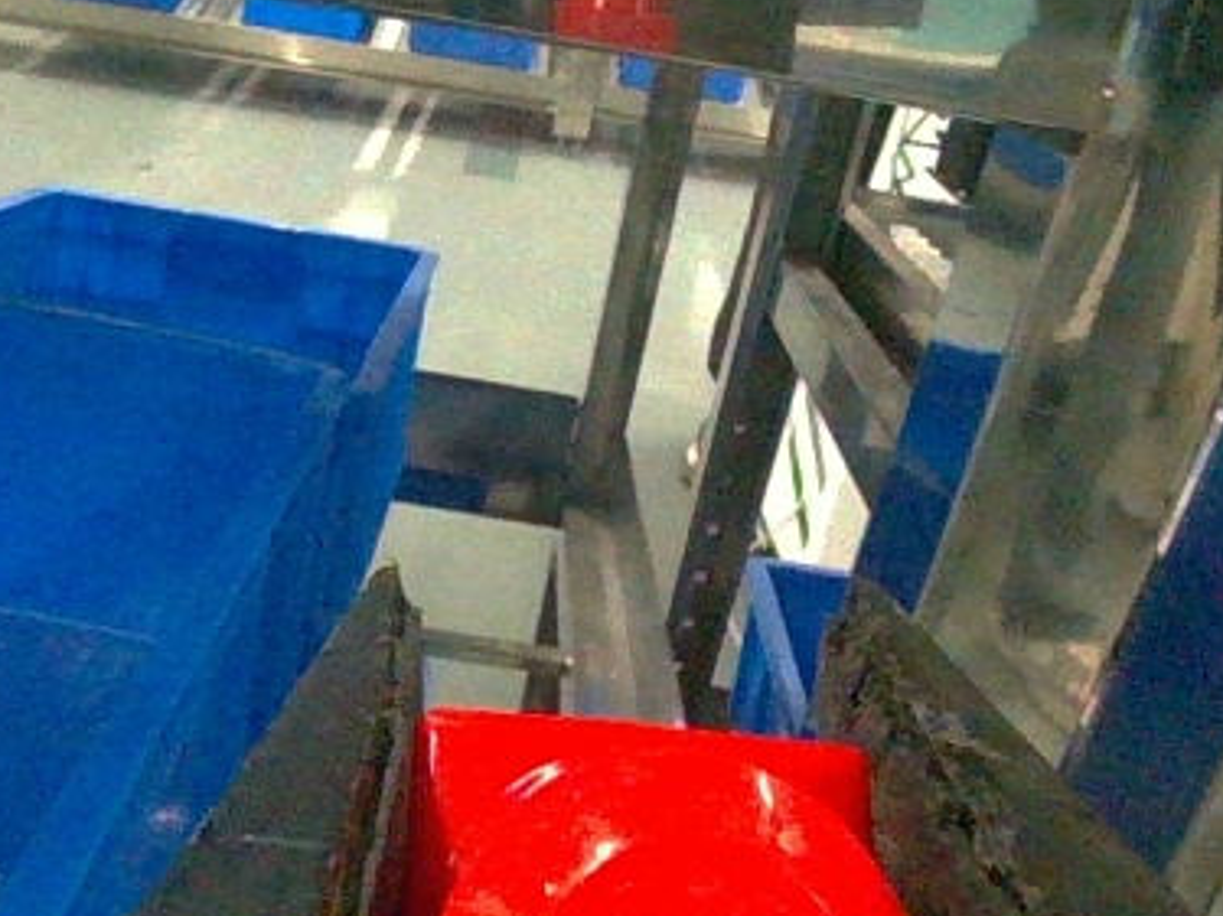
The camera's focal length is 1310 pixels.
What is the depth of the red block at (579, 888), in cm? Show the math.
Actual span ~ 2.8 cm
Edge pixels: (409, 888), (895, 888)
Apparent span = 895 - 409 = 486 px
Depth = focal length * actual span / apparent span = 1310 * 2.8 / 486 = 7.5 cm
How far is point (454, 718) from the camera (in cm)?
8.6
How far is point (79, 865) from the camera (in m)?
0.297
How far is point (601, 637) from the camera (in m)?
0.754
